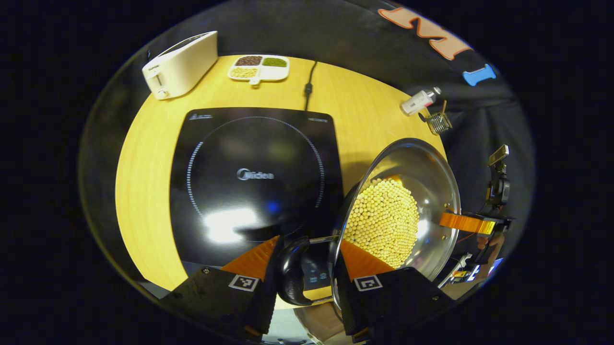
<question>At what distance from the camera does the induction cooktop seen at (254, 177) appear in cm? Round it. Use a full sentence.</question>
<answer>Seen from the camera, the induction cooktop seen at (254, 177) lies at a depth of 20 cm.</answer>
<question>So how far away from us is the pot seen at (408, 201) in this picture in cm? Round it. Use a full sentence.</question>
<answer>The pot seen at (408, 201) lies at roughly 20 cm from the camera.</answer>
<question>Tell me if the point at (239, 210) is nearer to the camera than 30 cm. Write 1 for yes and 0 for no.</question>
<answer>1</answer>
